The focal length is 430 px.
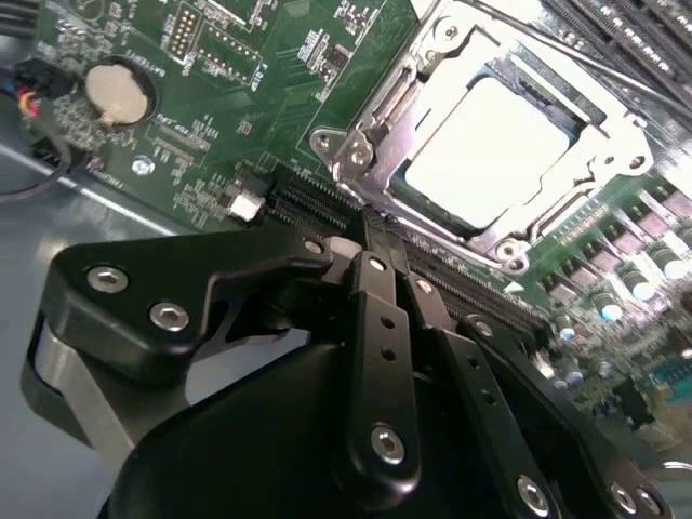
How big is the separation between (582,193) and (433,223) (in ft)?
0.174

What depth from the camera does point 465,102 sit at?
0.133 m

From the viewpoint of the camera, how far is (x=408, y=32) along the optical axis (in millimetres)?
129

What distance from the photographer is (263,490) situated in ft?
0.184

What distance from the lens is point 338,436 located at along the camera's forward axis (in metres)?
0.064

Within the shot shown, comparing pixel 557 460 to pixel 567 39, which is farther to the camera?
pixel 567 39

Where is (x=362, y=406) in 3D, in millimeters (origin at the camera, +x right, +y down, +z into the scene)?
(3, 23, 67)

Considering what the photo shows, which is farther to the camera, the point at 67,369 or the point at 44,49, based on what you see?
the point at 44,49

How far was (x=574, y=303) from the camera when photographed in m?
0.188

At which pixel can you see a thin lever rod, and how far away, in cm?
(588, 61), 12.8 cm

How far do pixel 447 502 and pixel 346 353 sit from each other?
0.030 metres

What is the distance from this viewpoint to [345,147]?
147mm

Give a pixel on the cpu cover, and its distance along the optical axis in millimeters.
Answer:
(373, 131), 142 millimeters

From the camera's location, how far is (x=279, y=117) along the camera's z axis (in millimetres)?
147

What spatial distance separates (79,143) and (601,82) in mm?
181

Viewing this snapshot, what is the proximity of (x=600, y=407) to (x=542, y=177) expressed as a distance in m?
0.152

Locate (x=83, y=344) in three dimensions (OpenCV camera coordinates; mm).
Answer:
(-41, 14, 68)

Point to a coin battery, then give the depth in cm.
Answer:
[117, 91], 14.0 cm

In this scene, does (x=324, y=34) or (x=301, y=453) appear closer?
(x=301, y=453)

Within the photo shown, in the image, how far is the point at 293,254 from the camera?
104mm
